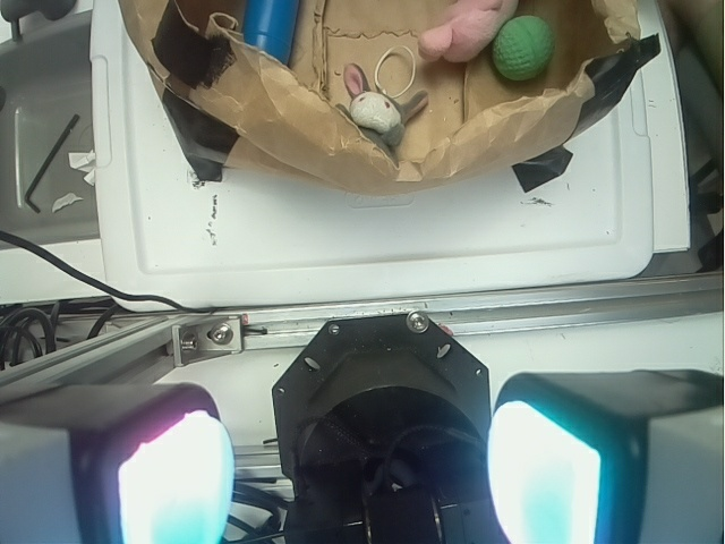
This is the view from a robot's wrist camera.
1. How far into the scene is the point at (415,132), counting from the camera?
From the lens, the point at (415,132) is about 26.4cm away.
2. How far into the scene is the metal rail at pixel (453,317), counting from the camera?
From the lens, the metal rail at pixel (453,317) is about 27.5cm away.
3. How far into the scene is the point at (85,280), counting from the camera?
From the lens, the point at (85,280) is about 28.5cm away.
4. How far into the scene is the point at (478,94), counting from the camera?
From the lens, the point at (478,94) is about 25.7cm away.
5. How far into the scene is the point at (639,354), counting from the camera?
From the lens, the point at (639,354) is about 27.4cm away.
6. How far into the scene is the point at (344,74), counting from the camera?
From the lens, the point at (344,74) is about 26.1cm away.
